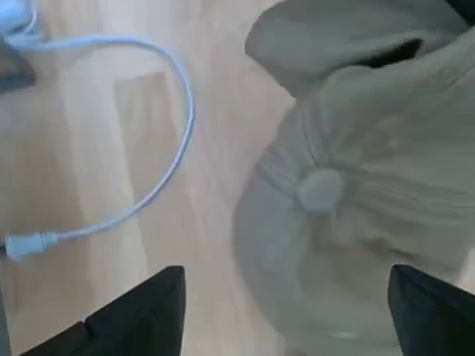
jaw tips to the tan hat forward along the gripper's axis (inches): 1.7
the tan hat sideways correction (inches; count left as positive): -1.4
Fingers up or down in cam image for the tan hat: up
